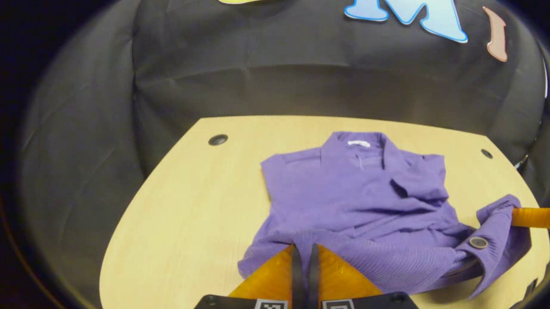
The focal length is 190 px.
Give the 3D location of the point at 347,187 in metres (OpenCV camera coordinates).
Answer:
(0.124, 0.064, 0.305)

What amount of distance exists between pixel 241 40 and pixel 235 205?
54.9cm

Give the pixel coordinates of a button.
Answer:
(478, 242)

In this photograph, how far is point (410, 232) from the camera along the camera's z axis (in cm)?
21.6

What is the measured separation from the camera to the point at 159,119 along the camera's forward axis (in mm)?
795

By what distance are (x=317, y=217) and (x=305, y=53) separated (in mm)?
496

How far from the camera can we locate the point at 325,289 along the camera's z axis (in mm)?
75

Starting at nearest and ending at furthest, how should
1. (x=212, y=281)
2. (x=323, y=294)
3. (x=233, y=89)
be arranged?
(x=323, y=294) → (x=212, y=281) → (x=233, y=89)

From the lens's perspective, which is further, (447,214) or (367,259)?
(447,214)

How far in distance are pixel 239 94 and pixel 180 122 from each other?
343 mm

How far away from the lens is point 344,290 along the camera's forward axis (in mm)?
71

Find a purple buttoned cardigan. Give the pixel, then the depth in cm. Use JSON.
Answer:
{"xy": [359, 200], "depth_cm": 26.6}

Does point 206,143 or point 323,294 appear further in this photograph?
point 206,143

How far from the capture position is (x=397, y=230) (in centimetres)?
22.3

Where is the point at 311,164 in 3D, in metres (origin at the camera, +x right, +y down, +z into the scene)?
(0.074, 0.022, 0.381)

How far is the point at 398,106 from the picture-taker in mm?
499

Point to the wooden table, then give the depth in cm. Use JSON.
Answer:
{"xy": [186, 212], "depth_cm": 32.2}

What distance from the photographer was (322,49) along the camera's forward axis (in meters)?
0.464

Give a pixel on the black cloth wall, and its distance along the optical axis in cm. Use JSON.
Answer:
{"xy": [305, 69], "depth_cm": 51.2}

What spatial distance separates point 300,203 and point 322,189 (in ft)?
0.170

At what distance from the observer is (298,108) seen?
0.599 m
